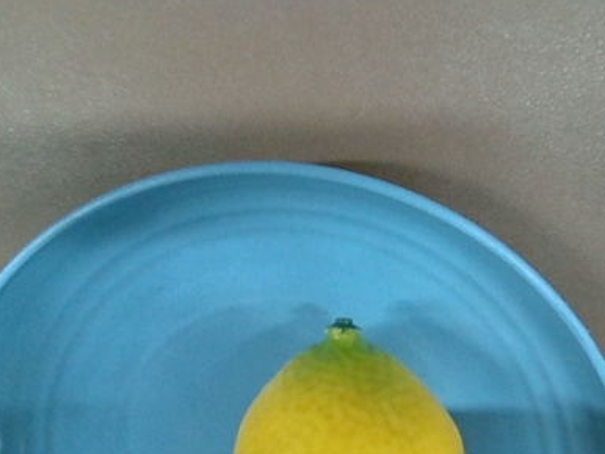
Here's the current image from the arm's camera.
[INFO] nearest pick (the surface at (577, 321), the surface at (162, 306)): the surface at (577, 321)
[INFO] depth reading for the surface at (497, 82): 16.3 cm
[INFO] distance between the surface at (162, 306) and the surface at (497, 82): 11.5 cm
[INFO] Euclidean distance the surface at (403, 80) to the surface at (577, 321): 7.9 cm
[INFO] the surface at (159, 435) camera depth: 19.2 cm
[INFO] range to the surface at (602, 198): 16.2 cm
[INFO] the surface at (102, 0) camera distance: 18.0 cm
